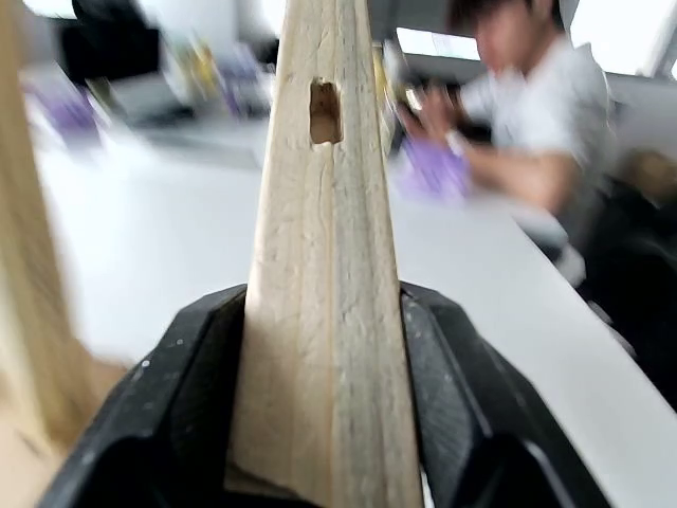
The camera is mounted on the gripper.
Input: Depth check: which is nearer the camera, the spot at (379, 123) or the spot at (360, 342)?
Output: the spot at (360, 342)
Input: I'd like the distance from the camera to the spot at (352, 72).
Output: 10.9 cm
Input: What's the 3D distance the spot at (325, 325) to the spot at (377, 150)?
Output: 5.7 cm
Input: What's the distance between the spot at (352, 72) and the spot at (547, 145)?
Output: 64.9 cm
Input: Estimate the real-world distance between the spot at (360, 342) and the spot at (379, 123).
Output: 7.1 cm
